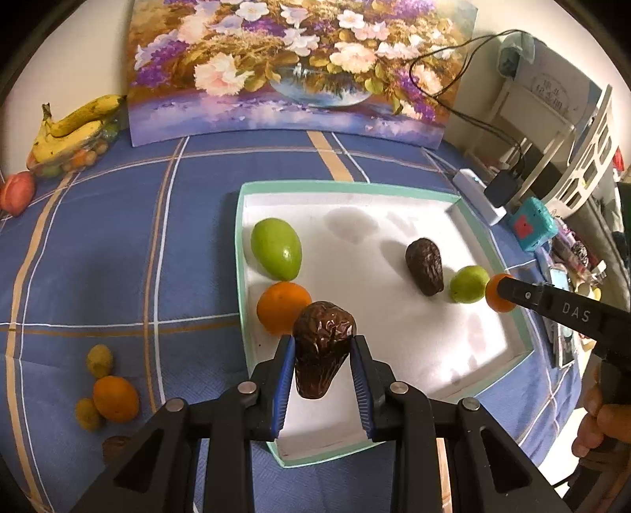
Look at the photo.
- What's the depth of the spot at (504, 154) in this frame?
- Somewhere near 57.9 cm.
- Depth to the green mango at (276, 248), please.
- Around 17.7 cm.
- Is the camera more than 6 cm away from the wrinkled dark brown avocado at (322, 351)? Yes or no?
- Yes
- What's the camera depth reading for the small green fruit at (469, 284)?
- I'd estimate 20.5 cm.
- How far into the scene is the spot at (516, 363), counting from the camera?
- It's roughly 18.0 cm from the lens.
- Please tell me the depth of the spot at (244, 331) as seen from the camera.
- Close to 14.7 cm.
